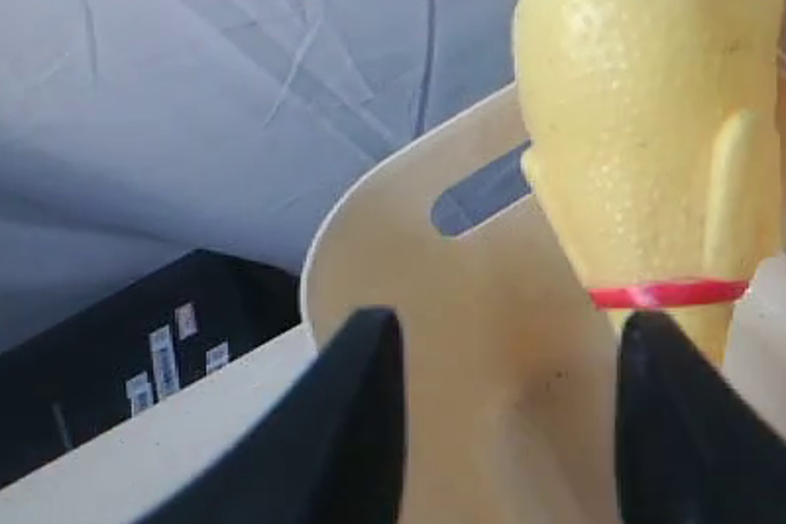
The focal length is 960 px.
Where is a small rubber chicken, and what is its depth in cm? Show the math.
Pixel: (647, 24)
Opposite edges: (513, 23), (778, 29)
Size in pixels = √((778 − 513)² + (29 − 23)²) = 265 px
Physical size ≈ 8.2 cm
Depth = focal length × physical size / size in pixels = 960 × 8.2 / 265 = 29.7 cm
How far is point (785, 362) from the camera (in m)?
0.399
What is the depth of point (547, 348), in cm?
42.7
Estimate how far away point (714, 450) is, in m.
0.084
